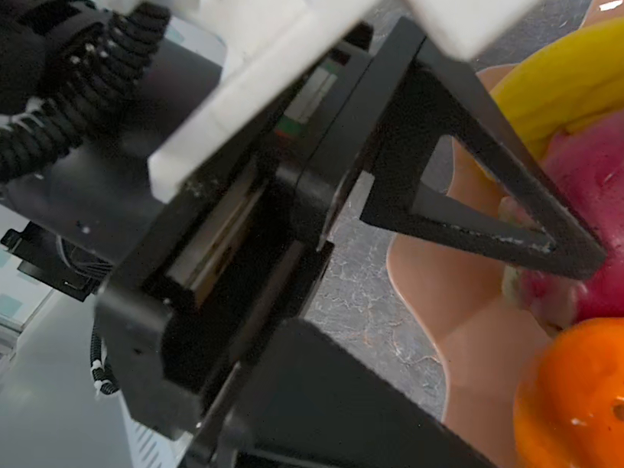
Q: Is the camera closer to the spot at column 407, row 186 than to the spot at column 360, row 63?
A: no
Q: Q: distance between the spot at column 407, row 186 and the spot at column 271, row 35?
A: approximately 9.2 cm
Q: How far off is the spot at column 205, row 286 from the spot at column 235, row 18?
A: approximately 4.7 cm
